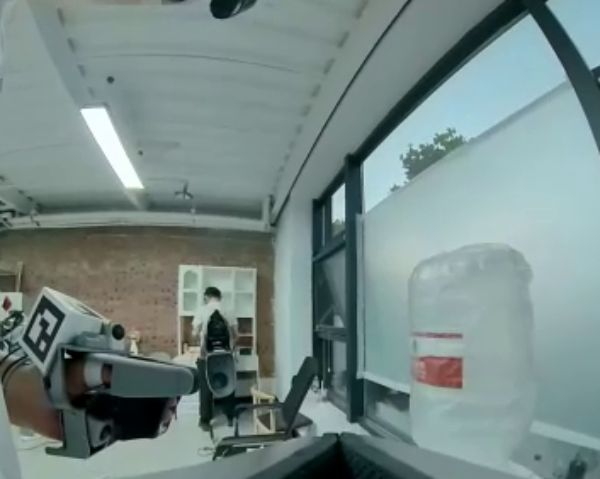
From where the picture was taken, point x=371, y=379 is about five feet away.
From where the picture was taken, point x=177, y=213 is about twelve feet away.
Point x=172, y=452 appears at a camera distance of six feet.
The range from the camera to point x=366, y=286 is six feet.
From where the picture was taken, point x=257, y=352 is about eleven feet away.
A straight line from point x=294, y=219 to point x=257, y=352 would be six feet long.
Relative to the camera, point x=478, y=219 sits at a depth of three feet.
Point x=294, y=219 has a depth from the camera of ten feet.
